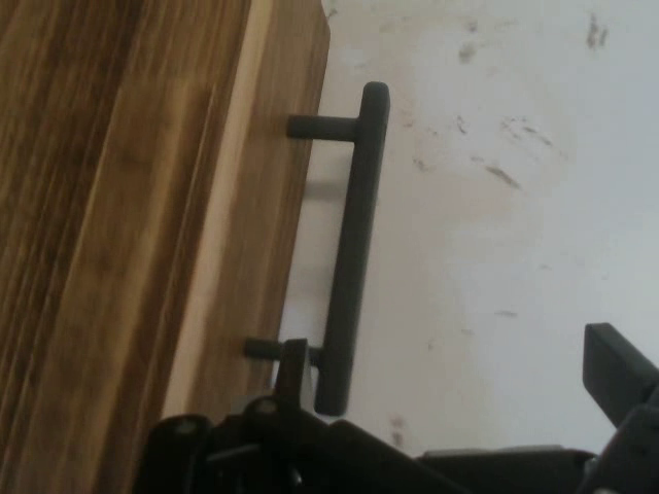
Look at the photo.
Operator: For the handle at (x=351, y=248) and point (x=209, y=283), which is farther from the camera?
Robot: handle at (x=351, y=248)
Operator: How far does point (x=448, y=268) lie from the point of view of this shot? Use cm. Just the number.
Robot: 37.3
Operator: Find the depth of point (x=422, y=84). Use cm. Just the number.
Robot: 41.4
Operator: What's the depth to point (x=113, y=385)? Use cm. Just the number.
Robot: 25.2
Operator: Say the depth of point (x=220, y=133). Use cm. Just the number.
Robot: 28.1
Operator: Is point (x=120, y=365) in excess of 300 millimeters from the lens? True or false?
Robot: false
